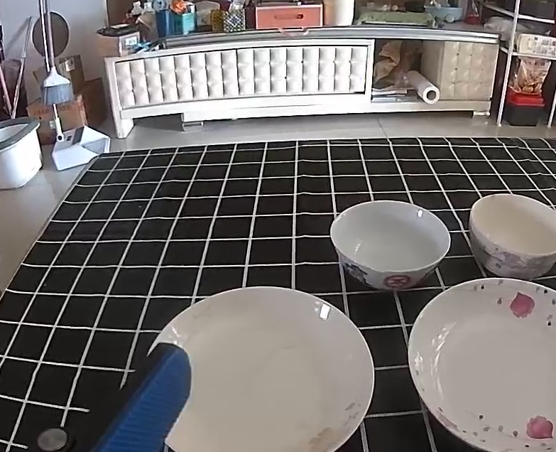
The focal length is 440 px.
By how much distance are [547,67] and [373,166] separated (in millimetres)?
1583

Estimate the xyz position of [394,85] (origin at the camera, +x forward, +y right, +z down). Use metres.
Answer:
(1.865, 0.517, -0.646)

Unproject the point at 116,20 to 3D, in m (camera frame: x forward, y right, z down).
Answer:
(1.907, -0.855, -0.997)

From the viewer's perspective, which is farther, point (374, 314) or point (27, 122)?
point (27, 122)

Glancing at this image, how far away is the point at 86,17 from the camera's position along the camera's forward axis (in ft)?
6.123

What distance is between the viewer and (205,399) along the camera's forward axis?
322 mm

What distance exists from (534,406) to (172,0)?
6.728ft

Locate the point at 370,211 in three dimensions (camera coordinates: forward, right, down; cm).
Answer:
(44.9, 9.7, -1.5)

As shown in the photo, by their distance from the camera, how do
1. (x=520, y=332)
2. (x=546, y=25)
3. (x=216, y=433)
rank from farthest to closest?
1. (x=546, y=25)
2. (x=520, y=332)
3. (x=216, y=433)

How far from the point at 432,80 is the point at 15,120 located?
75.30 inches

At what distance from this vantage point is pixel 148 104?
1.803 meters

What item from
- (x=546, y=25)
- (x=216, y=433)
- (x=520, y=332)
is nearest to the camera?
(x=216, y=433)

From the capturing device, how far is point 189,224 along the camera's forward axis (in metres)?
0.538

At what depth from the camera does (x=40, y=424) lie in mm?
313

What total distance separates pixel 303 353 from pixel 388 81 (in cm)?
178.8

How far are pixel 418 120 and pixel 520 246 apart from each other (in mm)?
1536

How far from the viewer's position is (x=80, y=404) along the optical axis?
0.332 metres

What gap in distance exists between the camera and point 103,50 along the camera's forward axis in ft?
5.416

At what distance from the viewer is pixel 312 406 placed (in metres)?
0.314

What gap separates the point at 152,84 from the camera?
1.749 m

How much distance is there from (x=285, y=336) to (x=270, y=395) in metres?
0.056

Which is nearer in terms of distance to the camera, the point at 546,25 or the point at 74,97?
the point at 546,25

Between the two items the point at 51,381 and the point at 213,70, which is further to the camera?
the point at 213,70
